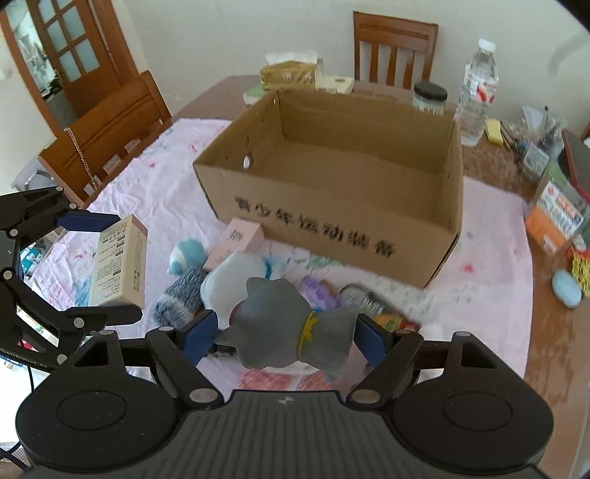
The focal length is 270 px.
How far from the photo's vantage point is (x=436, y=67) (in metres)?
0.900

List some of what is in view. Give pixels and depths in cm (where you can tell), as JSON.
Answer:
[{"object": "open brown cardboard box", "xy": [332, 206], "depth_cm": 24.7}, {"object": "small pink carton", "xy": [240, 240], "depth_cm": 32.0}, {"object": "water bottle", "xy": [478, 92]}, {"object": "white sock", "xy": [236, 280], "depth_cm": 25.9}, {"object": "black-lidded jar", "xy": [430, 97], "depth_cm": 41.1}, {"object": "grey plush toy", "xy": [288, 328], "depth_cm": 12.7}]

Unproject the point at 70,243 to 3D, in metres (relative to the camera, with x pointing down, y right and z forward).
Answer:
(-0.017, -0.408, 0.404)

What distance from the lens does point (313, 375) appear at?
0.223 m

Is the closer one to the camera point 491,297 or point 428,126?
point 491,297

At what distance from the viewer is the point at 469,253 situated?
30.0 centimetres

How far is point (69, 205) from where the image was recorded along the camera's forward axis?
16.5cm

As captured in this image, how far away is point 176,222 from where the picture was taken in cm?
39.1

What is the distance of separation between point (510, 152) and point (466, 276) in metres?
0.373

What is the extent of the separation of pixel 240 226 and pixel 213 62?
1624 mm

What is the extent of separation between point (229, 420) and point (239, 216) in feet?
1.010

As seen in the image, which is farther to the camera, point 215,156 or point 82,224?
point 215,156

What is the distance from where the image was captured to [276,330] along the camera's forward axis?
12.7cm

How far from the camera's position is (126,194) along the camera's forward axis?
1.471 feet

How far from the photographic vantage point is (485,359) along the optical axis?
0.214 ft

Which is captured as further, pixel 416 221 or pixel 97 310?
pixel 416 221

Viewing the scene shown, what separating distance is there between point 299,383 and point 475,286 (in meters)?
0.237

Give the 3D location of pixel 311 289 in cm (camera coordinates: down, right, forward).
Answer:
(3.6, 2.5, 26.7)
